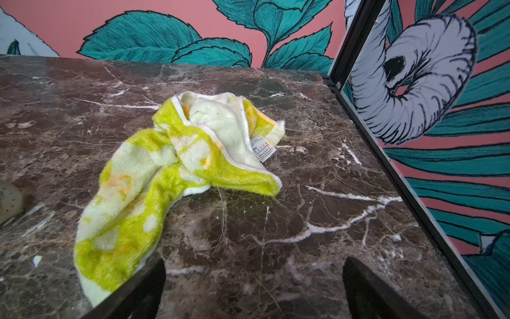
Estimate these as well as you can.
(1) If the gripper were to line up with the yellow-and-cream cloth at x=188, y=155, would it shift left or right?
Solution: left
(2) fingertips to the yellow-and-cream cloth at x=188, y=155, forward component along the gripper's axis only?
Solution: around 3.6 in
